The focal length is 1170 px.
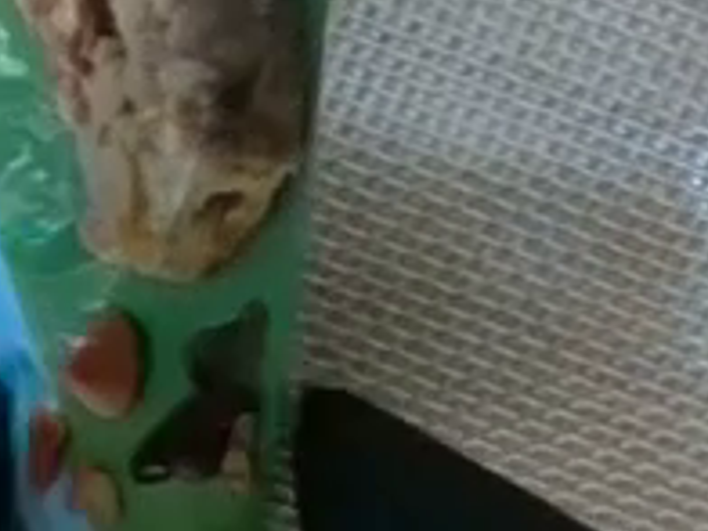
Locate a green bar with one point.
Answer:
(131, 128)

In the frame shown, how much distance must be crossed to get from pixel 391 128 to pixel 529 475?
37mm

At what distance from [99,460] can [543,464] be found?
0.162 ft

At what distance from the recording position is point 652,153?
117 millimetres

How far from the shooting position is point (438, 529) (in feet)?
0.264

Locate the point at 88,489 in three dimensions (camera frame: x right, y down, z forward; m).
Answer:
(-0.020, 0.017, 0.089)

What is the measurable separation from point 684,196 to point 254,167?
49mm

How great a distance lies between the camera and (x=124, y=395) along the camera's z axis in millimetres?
88

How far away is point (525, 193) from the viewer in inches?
4.51

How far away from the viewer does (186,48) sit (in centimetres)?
8.2

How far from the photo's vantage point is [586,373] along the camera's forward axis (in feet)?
0.393

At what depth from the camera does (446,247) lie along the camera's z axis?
0.374 feet

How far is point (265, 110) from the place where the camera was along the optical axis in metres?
0.086

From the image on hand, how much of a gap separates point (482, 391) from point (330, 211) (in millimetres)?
23

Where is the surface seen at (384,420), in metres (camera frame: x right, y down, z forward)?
(0.002, 0.013, 0.099)
